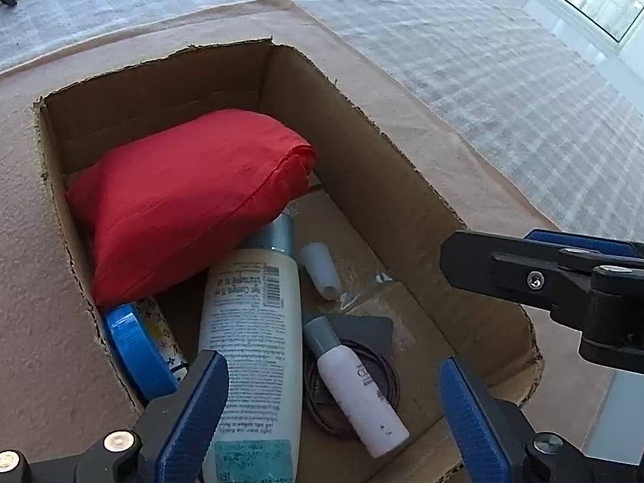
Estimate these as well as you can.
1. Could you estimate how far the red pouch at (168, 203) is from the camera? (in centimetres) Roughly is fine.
Approximately 16 centimetres.
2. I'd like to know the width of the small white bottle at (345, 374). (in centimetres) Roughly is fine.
Approximately 2 centimetres.
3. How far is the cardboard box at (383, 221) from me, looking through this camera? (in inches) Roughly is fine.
Approximately 10 inches.
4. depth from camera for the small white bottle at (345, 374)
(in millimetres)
Approximately 182 millimetres.
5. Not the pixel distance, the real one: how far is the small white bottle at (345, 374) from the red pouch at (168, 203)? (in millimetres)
Approximately 107 millimetres.
